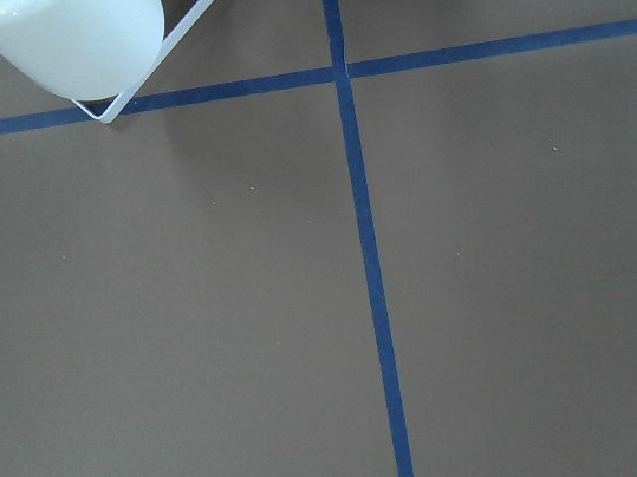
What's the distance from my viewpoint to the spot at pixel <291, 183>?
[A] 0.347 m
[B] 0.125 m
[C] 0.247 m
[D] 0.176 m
[A] 0.347 m
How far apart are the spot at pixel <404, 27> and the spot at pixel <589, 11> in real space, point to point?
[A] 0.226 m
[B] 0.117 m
[B] 0.117 m
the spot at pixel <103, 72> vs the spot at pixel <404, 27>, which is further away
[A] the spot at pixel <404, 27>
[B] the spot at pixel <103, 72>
[A] the spot at pixel <404, 27>
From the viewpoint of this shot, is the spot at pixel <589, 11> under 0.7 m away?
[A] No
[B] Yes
[B] Yes
